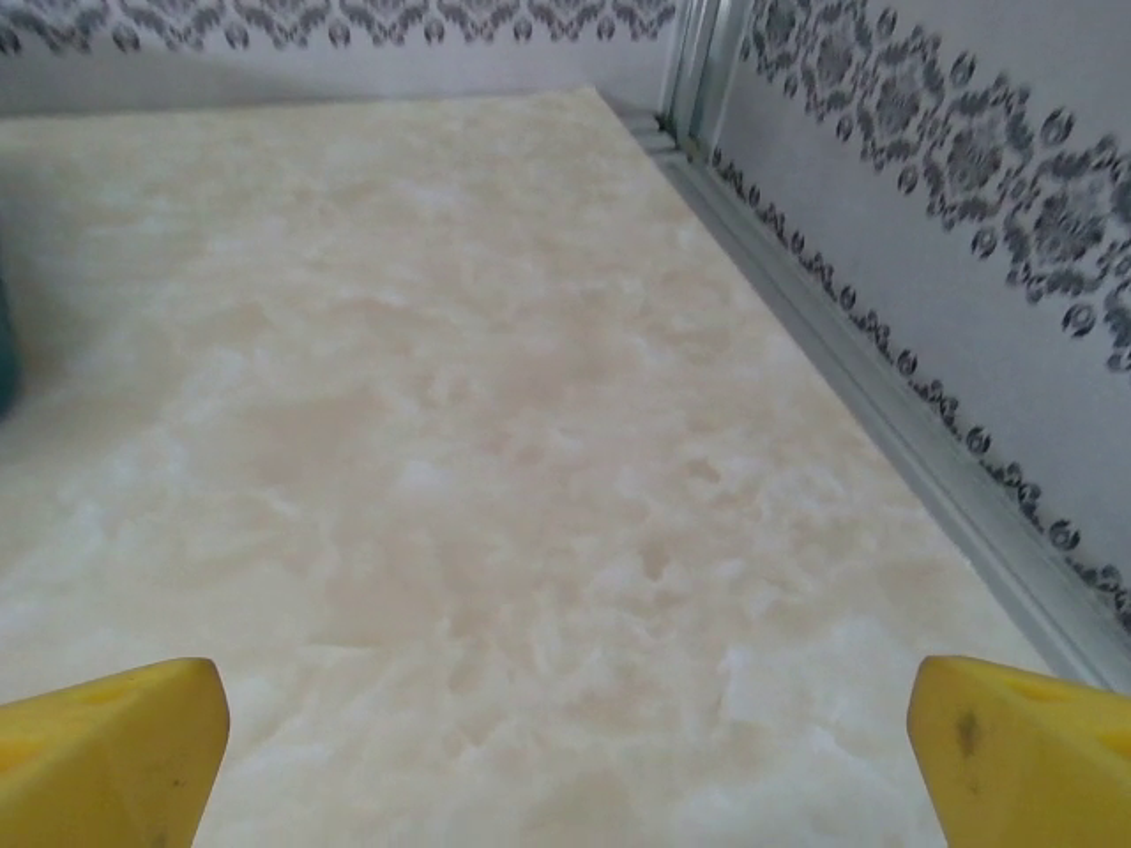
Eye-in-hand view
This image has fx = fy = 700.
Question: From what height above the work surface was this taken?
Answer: The camera is at 21.0 cm.

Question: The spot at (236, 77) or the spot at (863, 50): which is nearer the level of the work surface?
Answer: It's the spot at (236, 77).

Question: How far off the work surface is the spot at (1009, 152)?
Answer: It's 8.2 cm up.

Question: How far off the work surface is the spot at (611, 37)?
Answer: It's 3.5 cm up.

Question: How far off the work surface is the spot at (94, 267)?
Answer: It's 0.0 cm up.

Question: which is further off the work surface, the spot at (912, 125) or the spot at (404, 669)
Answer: It's the spot at (912, 125).

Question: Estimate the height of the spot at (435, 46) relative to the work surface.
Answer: Its height is 3.2 cm.

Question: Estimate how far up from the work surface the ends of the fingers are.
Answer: I'd estimate 11.7 cm.

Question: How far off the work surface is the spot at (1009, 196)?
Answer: Its height is 6.7 cm.

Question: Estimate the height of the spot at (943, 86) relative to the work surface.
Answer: Its height is 8.9 cm.

